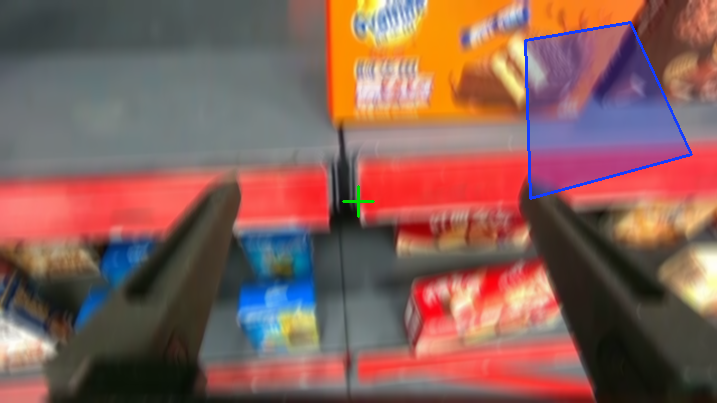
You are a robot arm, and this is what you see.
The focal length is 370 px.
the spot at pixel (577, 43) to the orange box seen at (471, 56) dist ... 62 millimetres
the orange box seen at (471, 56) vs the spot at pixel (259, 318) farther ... the spot at pixel (259, 318)
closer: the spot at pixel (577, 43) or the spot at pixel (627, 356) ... the spot at pixel (627, 356)
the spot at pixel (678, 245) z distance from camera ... 547 millimetres
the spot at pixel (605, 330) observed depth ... 81 millimetres
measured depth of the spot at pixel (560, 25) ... 203 millimetres
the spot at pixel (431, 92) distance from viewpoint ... 231 millimetres
